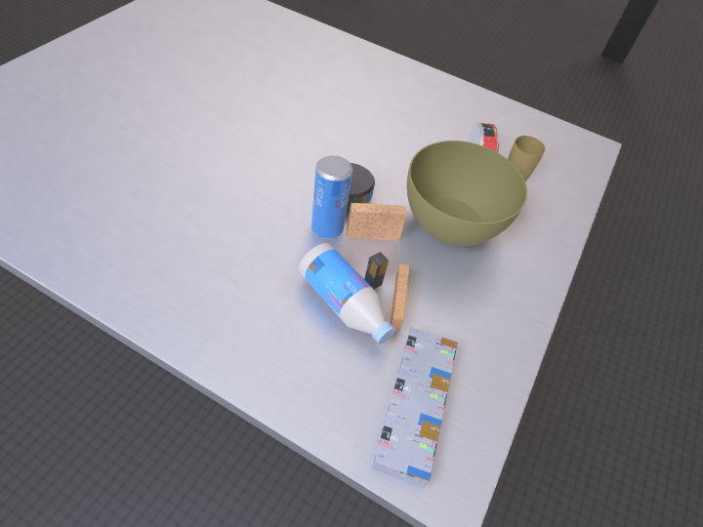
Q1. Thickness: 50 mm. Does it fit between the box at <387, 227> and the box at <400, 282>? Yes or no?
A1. Yes

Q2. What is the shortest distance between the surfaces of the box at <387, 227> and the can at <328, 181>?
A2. About 5 mm

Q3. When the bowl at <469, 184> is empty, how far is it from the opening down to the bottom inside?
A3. About 95 mm

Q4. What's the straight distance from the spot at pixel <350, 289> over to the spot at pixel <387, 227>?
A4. About 162 mm

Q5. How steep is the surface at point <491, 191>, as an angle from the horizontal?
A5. About 63 degrees

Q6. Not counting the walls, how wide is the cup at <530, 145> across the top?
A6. About 52 mm

